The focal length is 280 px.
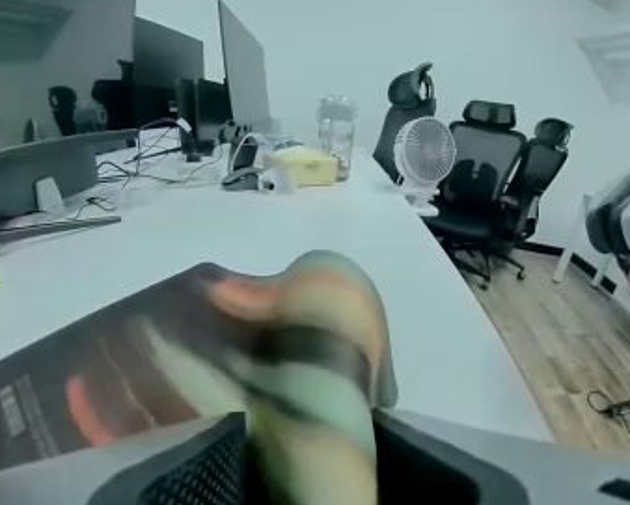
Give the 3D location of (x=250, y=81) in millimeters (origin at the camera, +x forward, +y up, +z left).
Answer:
(952, 637, 230)

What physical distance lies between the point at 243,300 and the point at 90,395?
92 mm

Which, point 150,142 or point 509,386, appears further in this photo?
point 150,142

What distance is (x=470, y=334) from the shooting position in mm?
180

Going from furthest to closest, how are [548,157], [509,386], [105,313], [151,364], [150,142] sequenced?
[548,157] → [150,142] → [105,313] → [509,386] → [151,364]

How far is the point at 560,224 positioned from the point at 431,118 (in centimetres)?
288.1

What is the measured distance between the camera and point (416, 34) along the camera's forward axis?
1.95 meters

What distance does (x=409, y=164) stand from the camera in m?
0.56

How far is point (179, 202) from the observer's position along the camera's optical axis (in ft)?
1.37

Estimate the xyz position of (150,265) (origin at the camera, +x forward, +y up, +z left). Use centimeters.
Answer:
(23.3, -1.0, 14.9)

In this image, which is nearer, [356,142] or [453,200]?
[453,200]

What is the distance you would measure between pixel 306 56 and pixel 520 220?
6.642 ft

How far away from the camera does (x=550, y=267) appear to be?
2.26 metres

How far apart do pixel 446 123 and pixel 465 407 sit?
8.511 ft

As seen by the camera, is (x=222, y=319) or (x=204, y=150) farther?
(x=204, y=150)

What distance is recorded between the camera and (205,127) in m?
0.87

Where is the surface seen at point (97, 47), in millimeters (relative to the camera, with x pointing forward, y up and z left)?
(292, 299, 300)

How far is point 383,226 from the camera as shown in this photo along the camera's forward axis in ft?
1.22

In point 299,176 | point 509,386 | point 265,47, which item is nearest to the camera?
point 509,386

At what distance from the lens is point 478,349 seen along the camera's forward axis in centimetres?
16.6

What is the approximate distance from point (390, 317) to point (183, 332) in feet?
0.44

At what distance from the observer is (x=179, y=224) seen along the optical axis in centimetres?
32.8

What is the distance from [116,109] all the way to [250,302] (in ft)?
1.42
